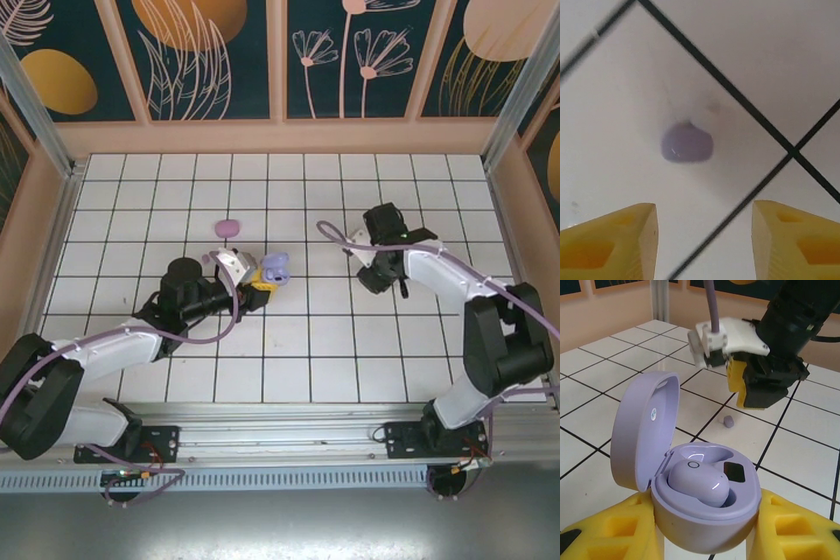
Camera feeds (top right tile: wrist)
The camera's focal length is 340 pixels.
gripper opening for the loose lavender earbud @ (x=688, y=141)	2.2 centimeters
